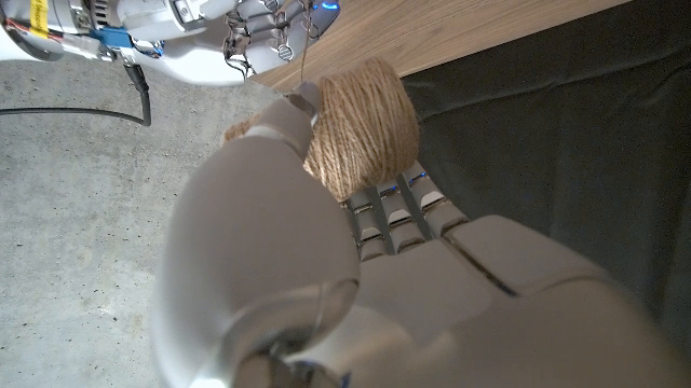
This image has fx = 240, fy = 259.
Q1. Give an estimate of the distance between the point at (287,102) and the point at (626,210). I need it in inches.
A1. ~14.2 inches

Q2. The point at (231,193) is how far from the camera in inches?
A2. ~2.2 inches

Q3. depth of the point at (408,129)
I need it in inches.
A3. ~4.7 inches

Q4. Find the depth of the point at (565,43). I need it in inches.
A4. ~12.4 inches

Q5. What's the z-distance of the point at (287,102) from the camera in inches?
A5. ~3.8 inches

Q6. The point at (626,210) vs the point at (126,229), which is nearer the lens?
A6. The point at (626,210)

